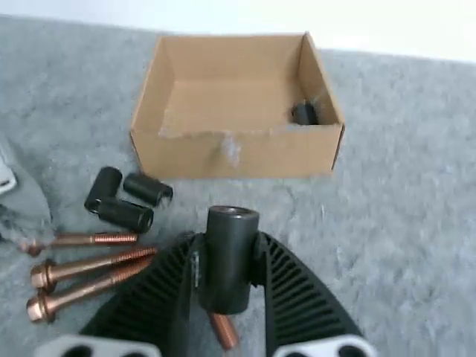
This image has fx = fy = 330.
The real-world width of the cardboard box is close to 15.0 centimeters.
